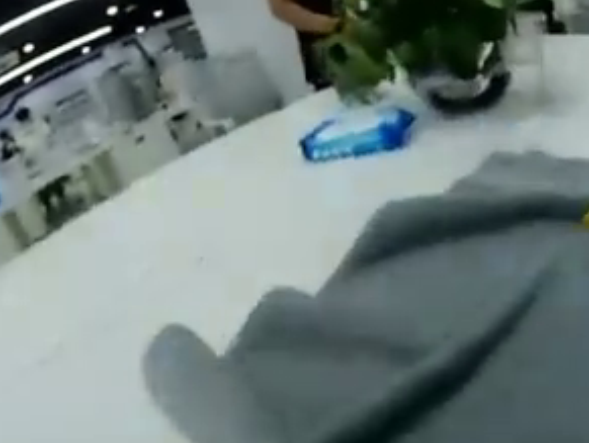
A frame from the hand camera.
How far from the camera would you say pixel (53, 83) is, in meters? 5.084 m
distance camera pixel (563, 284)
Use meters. 0.250 m
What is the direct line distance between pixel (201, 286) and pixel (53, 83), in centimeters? 601.8 cm
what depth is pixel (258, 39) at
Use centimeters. 324.6 cm
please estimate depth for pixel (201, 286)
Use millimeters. 419 mm
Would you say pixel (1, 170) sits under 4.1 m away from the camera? yes
